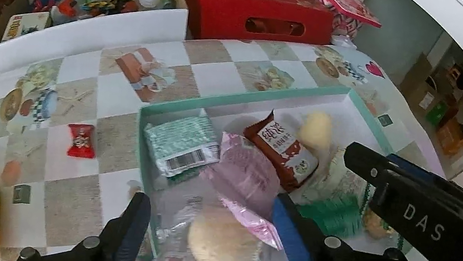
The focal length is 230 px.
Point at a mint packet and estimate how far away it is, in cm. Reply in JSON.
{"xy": [180, 142], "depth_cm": 20.2}
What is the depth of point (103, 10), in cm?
40.1
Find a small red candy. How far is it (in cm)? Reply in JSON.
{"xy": [81, 140], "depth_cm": 20.2}
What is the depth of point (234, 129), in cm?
24.9
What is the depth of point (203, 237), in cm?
14.5
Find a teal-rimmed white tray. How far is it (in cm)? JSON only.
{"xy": [248, 99], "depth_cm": 25.2}
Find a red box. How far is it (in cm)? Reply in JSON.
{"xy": [255, 7], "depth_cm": 39.5}
